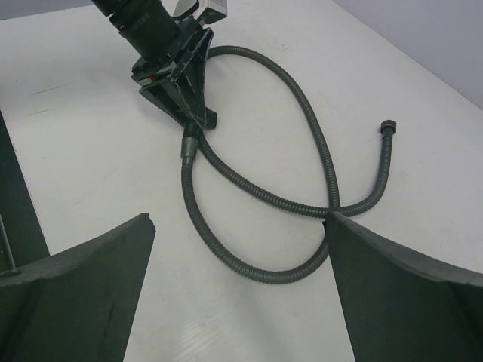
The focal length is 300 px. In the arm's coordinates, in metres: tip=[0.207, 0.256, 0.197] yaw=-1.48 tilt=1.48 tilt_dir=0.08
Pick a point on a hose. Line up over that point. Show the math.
Hose: at (195, 139)
Going straight down, the gripper lands at: (221, 301)
Offset right in the picture ≈ -0.043 m
Offset up in the picture ≈ 0.197 m
Picture right, in the arm's axes = (cos(yaw), sin(yaw)) = (cos(-1.48), sin(-1.48)) = (0.091, -0.996)
Picture up, in the arm's axes = (-sin(yaw), cos(yaw)) = (0.996, 0.091)
Move = offset right × picture right + offset up × picture up = -0.043 × (0.091, -0.996) + 0.197 × (0.996, 0.091) = (0.192, 0.061) m
New position = tip + move = (0.207, 0.256) + (0.192, 0.061) = (0.399, 0.317) m
Length of the move = √(0.192² + 0.061²) = 0.201 m
Lined up before the move (within 0.02 m)? 0.201 ≥ 0.02, so no
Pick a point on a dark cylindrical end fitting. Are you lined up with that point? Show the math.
Dark cylindrical end fitting: at (388, 126)
Going straight down, the gripper lands at: (221, 301)
Offset right in the picture ≈ 0.245 m
Offset up in the picture ≈ 0.258 m
Picture right, in the arm's axes = (cos(yaw), sin(yaw)) = (cos(-1.48), sin(-1.48)) = (0.091, -0.996)
Picture up, in the arm's axes = (-sin(yaw), cos(yaw)) = (0.996, 0.091)
Move = offset right × picture right + offset up × picture up = 0.245 × (0.091, -0.996) + 0.258 × (0.996, 0.091) = (0.279, -0.221) m
New position = tip + move = (0.207, 0.256) + (0.279, -0.221) = (0.486, 0.035) m
Length of the move = √(0.279² + (-0.221)²) = 0.356 m
Lined up (within 0.02 m)? 0.356 ≥ 0.02, so no
